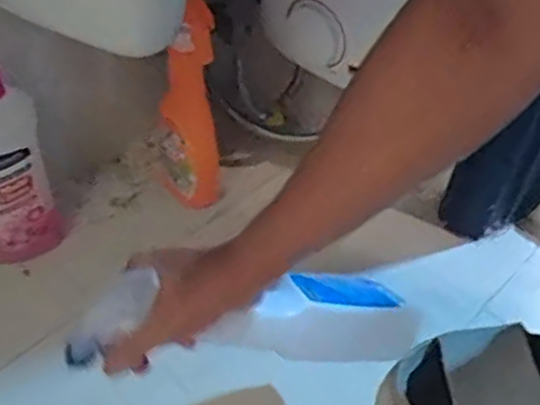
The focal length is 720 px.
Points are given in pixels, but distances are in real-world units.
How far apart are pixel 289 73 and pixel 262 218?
471 millimetres

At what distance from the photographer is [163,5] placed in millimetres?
494

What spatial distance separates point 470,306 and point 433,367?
124mm

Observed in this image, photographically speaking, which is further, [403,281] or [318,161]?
[403,281]

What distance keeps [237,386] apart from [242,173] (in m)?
0.301

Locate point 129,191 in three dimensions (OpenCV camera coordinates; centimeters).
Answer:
(-17.0, -1.3, 87.2)

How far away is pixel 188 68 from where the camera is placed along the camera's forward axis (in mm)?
740

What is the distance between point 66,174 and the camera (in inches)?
31.90

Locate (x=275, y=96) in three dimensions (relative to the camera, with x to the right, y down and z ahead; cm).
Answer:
(0.6, -13.1, 88.6)

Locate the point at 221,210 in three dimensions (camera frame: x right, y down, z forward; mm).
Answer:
(-60, 10, 884)

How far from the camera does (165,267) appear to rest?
457 mm

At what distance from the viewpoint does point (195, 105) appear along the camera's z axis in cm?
76.9

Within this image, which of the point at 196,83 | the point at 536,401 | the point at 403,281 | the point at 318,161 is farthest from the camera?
the point at 403,281

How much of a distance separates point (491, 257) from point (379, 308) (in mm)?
344

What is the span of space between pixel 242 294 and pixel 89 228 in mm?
430

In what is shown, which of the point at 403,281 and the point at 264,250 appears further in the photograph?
the point at 403,281

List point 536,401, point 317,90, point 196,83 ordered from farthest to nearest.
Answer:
point 317,90 > point 196,83 > point 536,401

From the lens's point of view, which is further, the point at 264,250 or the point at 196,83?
the point at 196,83

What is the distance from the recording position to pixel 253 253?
0.444 metres

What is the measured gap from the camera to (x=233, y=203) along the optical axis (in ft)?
2.914

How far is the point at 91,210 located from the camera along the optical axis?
84.6 cm

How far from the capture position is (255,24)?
2.780 feet

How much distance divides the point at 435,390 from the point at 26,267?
1.475ft
